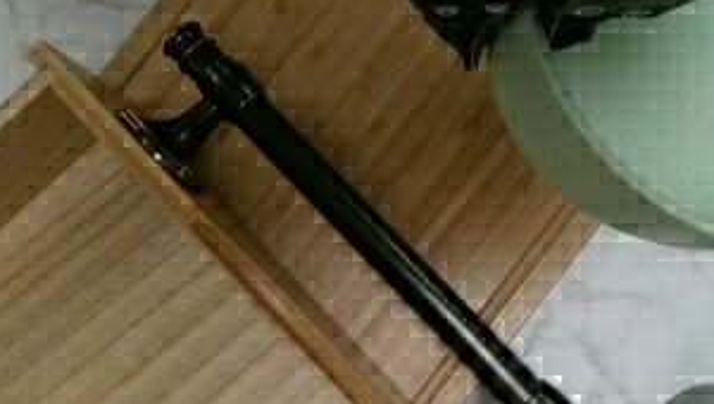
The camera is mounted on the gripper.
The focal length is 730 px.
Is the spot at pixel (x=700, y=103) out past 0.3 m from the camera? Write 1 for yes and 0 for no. 0
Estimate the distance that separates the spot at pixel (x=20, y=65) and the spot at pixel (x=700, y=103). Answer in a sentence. As the crow flies, the spot at pixel (x=20, y=65) to the spot at pixel (x=700, y=103) is 0.426 m.
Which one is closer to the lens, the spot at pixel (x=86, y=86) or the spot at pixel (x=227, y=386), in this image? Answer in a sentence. Measured from the camera, the closer of the spot at pixel (x=86, y=86) and the spot at pixel (x=227, y=386) is the spot at pixel (x=86, y=86).
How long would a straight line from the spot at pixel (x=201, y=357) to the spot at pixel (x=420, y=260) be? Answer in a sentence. A string stretched from the spot at pixel (x=201, y=357) to the spot at pixel (x=420, y=260) would measure 0.145 m.
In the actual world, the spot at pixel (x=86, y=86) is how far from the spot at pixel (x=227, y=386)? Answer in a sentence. Taking depth into account, the spot at pixel (x=86, y=86) and the spot at pixel (x=227, y=386) are 0.182 m apart.
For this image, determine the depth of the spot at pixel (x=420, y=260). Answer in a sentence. The picture puts the spot at pixel (x=420, y=260) at a depth of 0.366 m.
